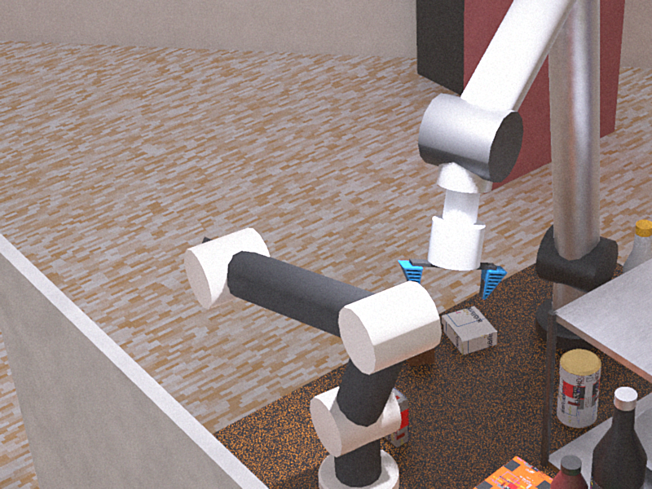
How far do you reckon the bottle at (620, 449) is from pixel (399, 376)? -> 1.9 feet.
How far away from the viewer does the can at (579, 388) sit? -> 6.9 feet.
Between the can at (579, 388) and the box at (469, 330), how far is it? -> 1.0 feet.
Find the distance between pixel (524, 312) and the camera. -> 7.9 feet.
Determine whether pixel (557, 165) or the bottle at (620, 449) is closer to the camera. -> The bottle at (620, 449).
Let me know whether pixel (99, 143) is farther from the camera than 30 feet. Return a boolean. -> False
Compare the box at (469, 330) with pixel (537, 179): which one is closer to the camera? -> The box at (469, 330).
